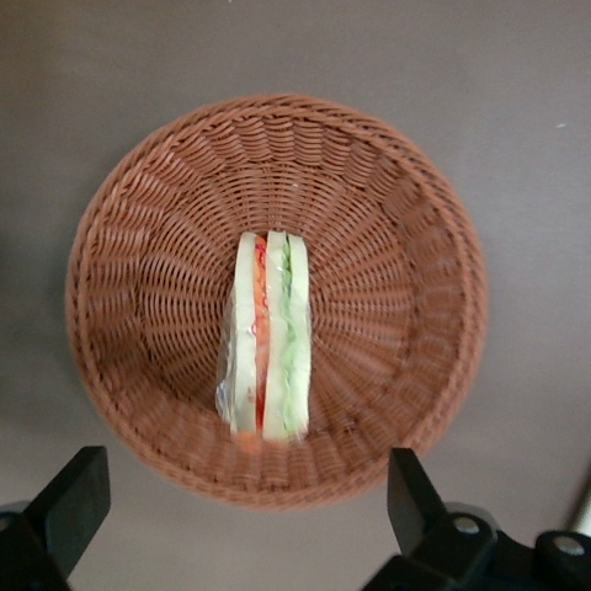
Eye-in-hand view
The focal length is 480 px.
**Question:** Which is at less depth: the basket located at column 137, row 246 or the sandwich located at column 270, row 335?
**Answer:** sandwich

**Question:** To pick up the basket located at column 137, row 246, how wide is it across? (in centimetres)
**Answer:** 29.4

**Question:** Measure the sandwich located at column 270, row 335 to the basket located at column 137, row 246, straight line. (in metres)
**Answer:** 0.138

